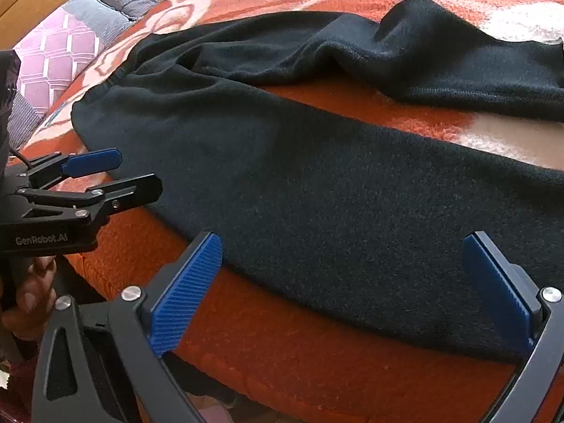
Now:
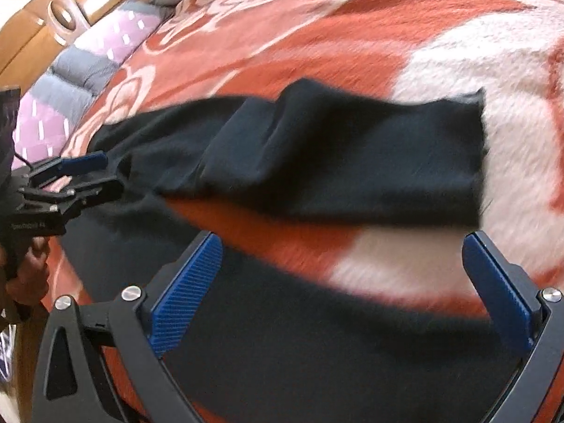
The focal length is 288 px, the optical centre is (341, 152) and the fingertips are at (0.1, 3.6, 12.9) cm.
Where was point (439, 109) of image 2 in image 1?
[527, 47]
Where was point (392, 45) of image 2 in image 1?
[474, 4]
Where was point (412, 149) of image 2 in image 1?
[511, 67]
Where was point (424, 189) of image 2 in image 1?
[530, 89]
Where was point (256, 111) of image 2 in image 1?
[360, 21]
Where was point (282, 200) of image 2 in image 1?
[405, 82]
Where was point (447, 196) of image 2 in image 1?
[548, 95]
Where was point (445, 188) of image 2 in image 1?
[546, 90]
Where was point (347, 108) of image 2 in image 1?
[456, 28]
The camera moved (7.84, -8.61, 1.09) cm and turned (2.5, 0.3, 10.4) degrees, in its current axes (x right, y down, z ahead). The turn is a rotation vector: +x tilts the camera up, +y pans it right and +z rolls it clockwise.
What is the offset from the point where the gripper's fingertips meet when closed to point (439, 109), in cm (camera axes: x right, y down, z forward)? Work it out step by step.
Match in image 1: (527, 47)
Lens distortion: too large to triangulate
Estimated depth ≈ 20.8 cm
Right of the camera ≈ 7.4 cm
Down from the camera ≈ -3.3 cm
Offset = (right, down, depth) - fingertips = (7.4, -3.3, 20.8) - (0.1, 3.6, 12.9) = (7.3, -6.9, 7.9) cm
Would closing now pinch that exact spot? no
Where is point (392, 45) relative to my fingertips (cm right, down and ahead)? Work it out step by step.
Match in image 1: (474, 4)
Lens distortion: too large to triangulate
Estimated depth ≈ 31.2 cm
Right of the camera ≈ 5.9 cm
Down from the camera ≈ -12.4 cm
Offset = (right, down, depth) - fingertips = (5.9, -12.4, 31.2) - (0.1, 3.6, 12.9) = (5.8, -16.0, 18.3) cm
Would closing now pinch that exact spot? no
